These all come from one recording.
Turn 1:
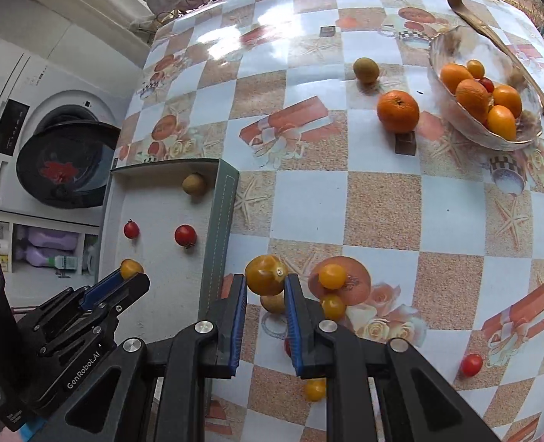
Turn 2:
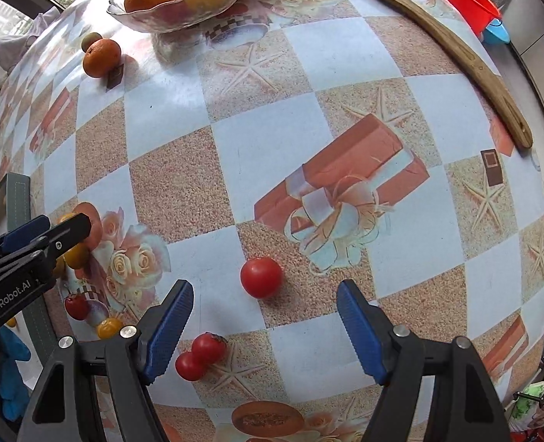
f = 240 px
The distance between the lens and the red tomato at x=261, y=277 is 11.2 cm.
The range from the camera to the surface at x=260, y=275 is 11.2 cm.
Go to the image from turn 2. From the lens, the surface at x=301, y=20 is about 12.7 cm away.
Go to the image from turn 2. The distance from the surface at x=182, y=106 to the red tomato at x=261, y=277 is 11.9 cm.
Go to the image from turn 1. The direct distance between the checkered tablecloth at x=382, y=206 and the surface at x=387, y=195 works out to 1.0 cm.
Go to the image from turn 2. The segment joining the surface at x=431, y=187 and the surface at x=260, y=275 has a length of 11.0 cm.
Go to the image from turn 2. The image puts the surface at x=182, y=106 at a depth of 13.6 cm.
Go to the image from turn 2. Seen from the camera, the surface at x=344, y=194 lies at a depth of 12.3 cm.
